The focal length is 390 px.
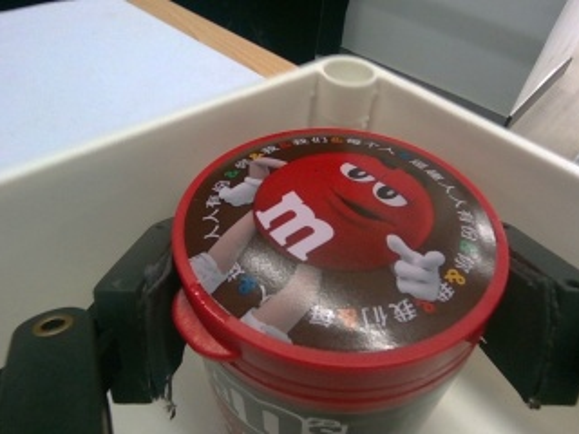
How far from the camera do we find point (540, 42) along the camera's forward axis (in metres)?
1.201

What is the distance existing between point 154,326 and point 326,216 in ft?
0.108

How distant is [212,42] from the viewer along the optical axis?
0.360m

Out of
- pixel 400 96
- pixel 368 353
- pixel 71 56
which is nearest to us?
pixel 368 353

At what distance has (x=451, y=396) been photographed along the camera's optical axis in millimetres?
130

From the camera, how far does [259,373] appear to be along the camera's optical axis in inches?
2.18

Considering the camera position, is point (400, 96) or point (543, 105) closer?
point (400, 96)

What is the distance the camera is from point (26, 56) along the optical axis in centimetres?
28.5

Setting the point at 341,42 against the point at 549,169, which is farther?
the point at 341,42

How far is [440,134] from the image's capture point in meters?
0.112

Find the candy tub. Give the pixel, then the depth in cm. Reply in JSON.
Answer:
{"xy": [339, 263], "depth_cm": 5.8}

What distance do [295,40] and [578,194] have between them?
3.889 ft

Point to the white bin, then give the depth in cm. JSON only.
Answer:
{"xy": [26, 235], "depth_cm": 8.5}

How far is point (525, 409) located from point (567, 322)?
0.077 m

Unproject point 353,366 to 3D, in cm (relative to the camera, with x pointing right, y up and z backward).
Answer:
(0.8, -1.9, -4.9)

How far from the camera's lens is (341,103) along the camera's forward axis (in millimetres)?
121

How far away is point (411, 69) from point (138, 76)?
145.4cm

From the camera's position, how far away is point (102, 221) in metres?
0.096

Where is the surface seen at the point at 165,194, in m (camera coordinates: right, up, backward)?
(-0.033, 0.006, -0.105)
